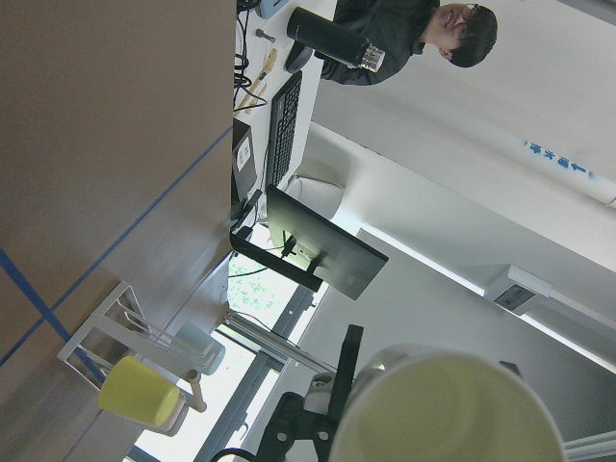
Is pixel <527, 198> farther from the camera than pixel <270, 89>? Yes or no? yes
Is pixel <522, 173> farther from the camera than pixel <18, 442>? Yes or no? yes
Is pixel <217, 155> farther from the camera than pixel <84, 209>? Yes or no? yes
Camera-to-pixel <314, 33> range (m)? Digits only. 1.008
